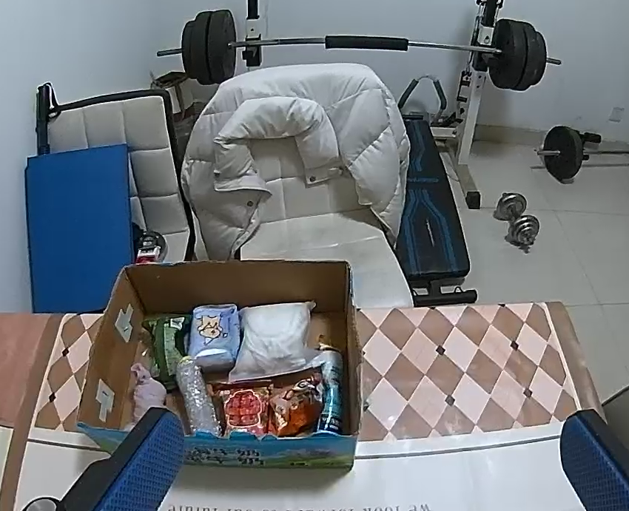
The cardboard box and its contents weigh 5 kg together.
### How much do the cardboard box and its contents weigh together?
5 kg

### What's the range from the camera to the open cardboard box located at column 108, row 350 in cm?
56.5

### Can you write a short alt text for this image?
Box of assorted goods on a table in a room with gym equipment.

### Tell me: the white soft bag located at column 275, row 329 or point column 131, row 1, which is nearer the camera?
white soft bag located at column 275, row 329

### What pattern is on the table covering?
It has a diamond pattern in brown and pale pink.

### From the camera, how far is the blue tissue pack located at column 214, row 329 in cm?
62.9

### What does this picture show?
An open cardboard box of packaged items sits on a table, with a white chair draped with a puffy coat and some weightlifting gear behind it.

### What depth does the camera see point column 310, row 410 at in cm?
53.5

